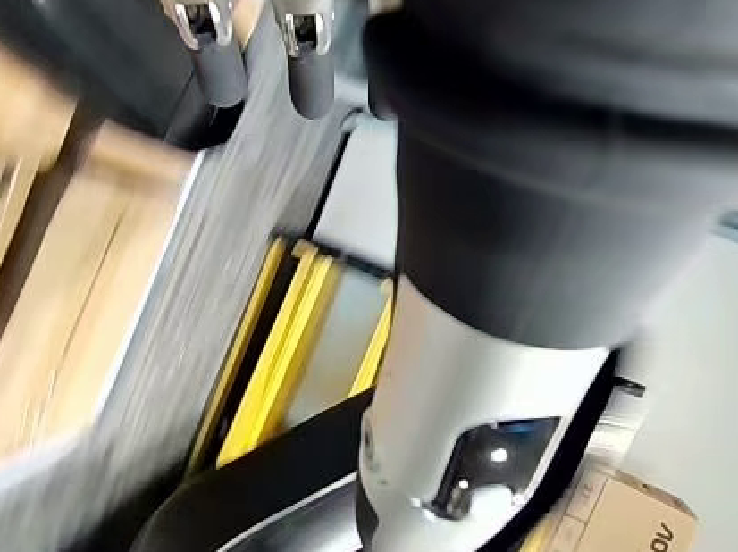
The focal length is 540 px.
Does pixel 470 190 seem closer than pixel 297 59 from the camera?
Yes

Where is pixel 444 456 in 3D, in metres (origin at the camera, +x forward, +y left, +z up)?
(0.118, -0.016, -0.038)

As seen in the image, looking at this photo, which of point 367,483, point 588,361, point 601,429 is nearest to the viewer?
point 588,361

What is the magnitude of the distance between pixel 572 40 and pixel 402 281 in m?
0.051

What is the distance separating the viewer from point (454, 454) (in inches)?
4.59

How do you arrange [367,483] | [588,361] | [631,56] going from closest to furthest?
[631,56] → [588,361] → [367,483]

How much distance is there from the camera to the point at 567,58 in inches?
2.30

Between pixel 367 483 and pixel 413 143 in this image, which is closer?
pixel 413 143

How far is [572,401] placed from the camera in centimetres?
10.5

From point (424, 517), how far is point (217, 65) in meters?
0.140

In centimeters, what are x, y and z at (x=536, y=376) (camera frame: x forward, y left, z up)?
(9.7, -3.0, -1.8)

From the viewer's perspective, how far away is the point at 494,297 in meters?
0.085

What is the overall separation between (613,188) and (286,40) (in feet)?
0.416

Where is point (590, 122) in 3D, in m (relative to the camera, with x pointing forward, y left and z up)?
(0.062, -0.026, 0.018)

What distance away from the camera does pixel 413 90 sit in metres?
0.071

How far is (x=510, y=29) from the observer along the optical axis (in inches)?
2.32

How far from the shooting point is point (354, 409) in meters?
0.268

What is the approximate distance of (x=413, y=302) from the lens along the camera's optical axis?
98 mm

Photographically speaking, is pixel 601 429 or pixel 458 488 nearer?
pixel 458 488

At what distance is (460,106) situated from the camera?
2.65 inches

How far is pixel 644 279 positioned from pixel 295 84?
0.135 m

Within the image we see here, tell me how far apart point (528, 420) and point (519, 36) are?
0.243ft

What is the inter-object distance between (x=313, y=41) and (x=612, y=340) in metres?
0.122
